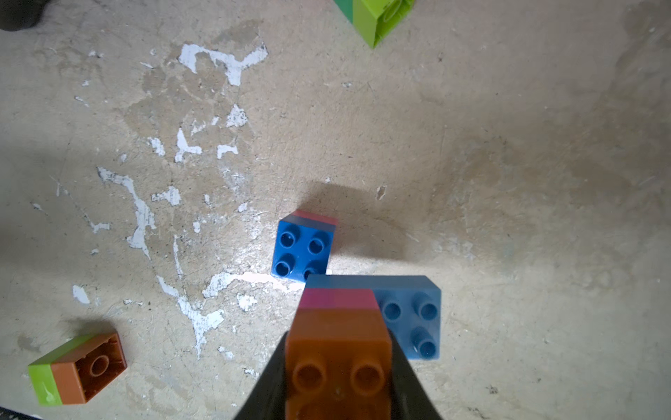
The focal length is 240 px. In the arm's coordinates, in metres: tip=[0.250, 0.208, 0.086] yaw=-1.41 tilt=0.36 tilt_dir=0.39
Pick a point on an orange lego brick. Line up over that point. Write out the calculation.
Orange lego brick: at (339, 342)
Going straight down, the gripper lands at: (335, 343)
Error right in the picture ≈ 0.004 m
Error up in the picture ≈ 0.017 m
Picture right, in the arm's axes = (cos(yaw), sin(yaw)) = (cos(-1.41), sin(-1.41)) = (0.160, -0.987)
Picture up, in the arm's axes = (-sin(yaw), cos(yaw)) = (0.987, 0.160)
Move = error right × picture right + error up × picture up = 0.004 × (0.160, -0.987) + 0.017 × (0.987, 0.160) = (0.017, -0.001) m
Target = tip + move = (0.250, 0.208) + (0.017, -0.001) = (0.267, 0.207) m
Distance to move = √(0.017² + (-0.001)²) = 0.017 m
Lined up before the move (within 0.02 m)? 0.017 < 0.02, so yes
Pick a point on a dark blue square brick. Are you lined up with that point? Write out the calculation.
Dark blue square brick: at (304, 239)
Going straight down, the gripper lands at: (335, 343)
Error right in the picture ≈ -0.021 m
Error up in the picture ≈ 0.030 m
Picture right, in the arm's axes = (cos(yaw), sin(yaw)) = (cos(-1.41), sin(-1.41)) = (0.160, -0.987)
Picture up, in the arm's axes = (-sin(yaw), cos(yaw)) = (0.987, 0.160)
Move = error right × picture right + error up × picture up = -0.021 × (0.160, -0.987) + 0.030 × (0.987, 0.160) = (0.026, 0.026) m
Target = tip + move = (0.250, 0.208) + (0.026, 0.026) = (0.276, 0.234) m
Distance to move = √(0.026² + 0.026²) = 0.037 m
Lined up (within 0.02 m)? 0.037 ≥ 0.02, so no
